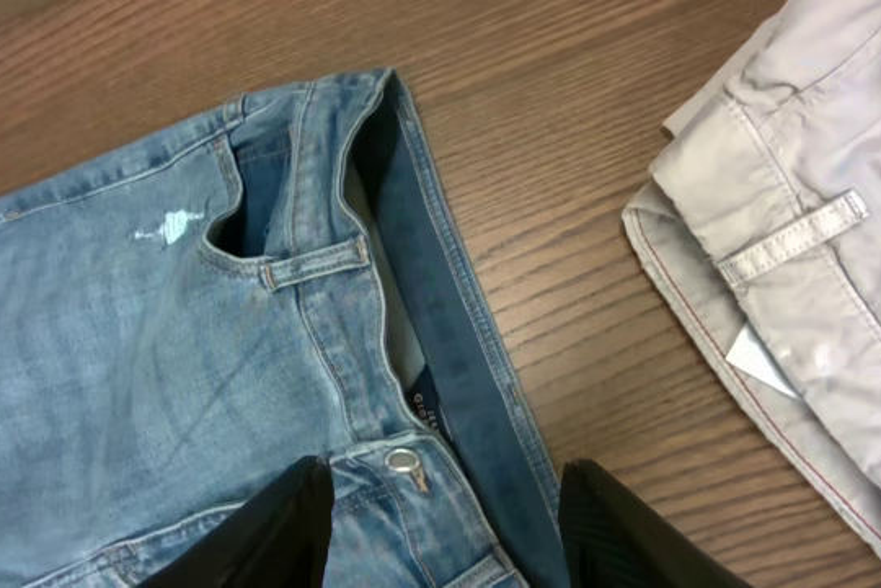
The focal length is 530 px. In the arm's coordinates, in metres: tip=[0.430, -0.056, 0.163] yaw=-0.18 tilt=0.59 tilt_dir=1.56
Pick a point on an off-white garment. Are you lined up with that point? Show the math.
Off-white garment: pixel (813, 177)
Spot straight below the gripper: (483, 416)
Gap right in the image ≈ 0.129 m
Gap up in the image ≈ 0.096 m
Image right, in the arm's axes = (cos(yaw), sin(yaw)) = (cos(-0.18), sin(-0.18)) = (0.984, -0.179)
Image up, in the arm's axes = (-sin(yaw), cos(yaw)) = (0.179, 0.984)
Move = gap right × image right + gap up × image up = 0.129 × (0.984, -0.179) + 0.096 × (0.179, 0.984) = (0.144, 0.071) m
Goal = tip + move = (0.430, -0.056) + (0.144, 0.071) = (0.574, 0.015) m
Length of the move = √(0.144² + 0.071²) = 0.161 m
Lined up (within 0.02 m)? 0.161 ≥ 0.02, so no
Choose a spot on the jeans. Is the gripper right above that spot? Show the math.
Jeans: pixel (157, 296)
Spot straight below the gripper: (483, 416)
Gap right in the image ≈ -0.181 m
Gap up in the image ≈ 0.061 m
Image right, in the arm's axes = (cos(yaw), sin(yaw)) = (cos(-0.18), sin(-0.18)) = (0.984, -0.179)
Image up, in the arm's axes = (-sin(yaw), cos(yaw)) = (0.179, 0.984)
Move = gap right × image right + gap up × image up = -0.181 × (0.984, -0.179) + 0.061 × (0.179, 0.984) = (-0.167, 0.092) m
Goal = tip + move = (0.430, -0.056) + (-0.167, 0.092) = (0.263, 0.036) m
Length of the move = √((-0.167)² + 0.092²) = 0.191 m
Lined up (within 0.02 m)? 0.191 ≥ 0.02, so no
